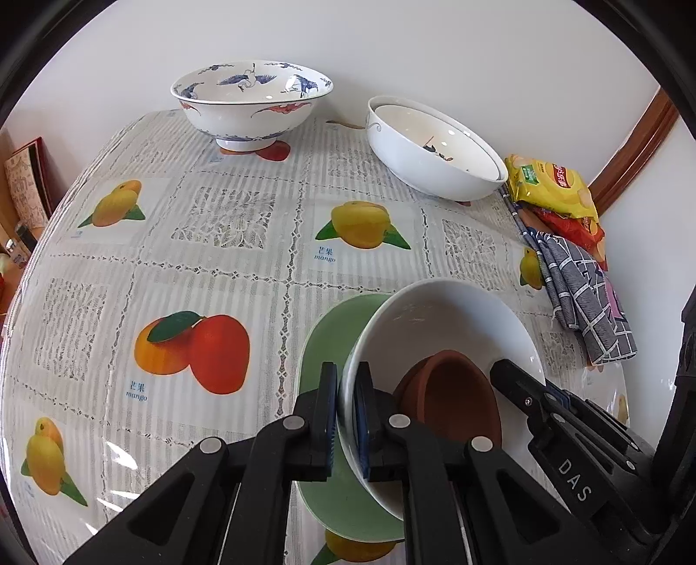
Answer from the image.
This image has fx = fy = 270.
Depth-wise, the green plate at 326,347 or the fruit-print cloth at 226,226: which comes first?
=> The green plate
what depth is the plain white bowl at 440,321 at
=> Around 14.4 cm
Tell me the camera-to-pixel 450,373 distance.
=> Around 12.7 cm
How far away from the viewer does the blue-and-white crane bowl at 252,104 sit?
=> Around 16.9 cm
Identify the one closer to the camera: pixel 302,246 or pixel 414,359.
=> Pixel 414,359
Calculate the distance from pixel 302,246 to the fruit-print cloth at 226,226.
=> Around 6.7 cm
